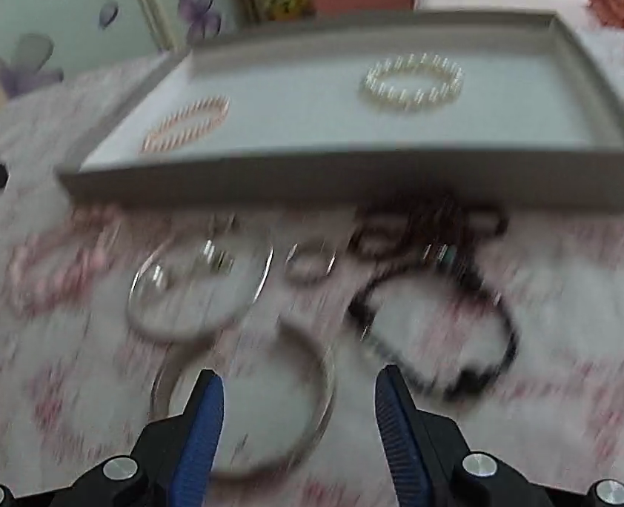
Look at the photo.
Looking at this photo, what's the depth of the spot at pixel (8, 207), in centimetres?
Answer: 31.2
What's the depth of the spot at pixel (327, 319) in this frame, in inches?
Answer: 6.8
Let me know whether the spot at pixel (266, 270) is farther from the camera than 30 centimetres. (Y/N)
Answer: N
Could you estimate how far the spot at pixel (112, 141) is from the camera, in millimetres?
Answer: 299
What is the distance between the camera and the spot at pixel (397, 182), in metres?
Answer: 0.196
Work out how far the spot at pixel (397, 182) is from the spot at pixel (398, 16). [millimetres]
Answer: 207
